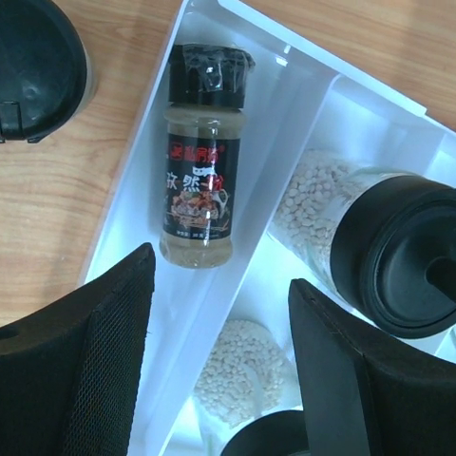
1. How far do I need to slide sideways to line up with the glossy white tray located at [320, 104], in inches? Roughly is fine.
right: 2
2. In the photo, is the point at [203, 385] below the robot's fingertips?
yes
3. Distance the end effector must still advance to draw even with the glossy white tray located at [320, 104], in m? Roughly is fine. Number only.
0.09
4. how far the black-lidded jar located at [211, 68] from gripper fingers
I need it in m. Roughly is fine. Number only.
0.10
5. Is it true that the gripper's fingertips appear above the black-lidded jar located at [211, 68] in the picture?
no
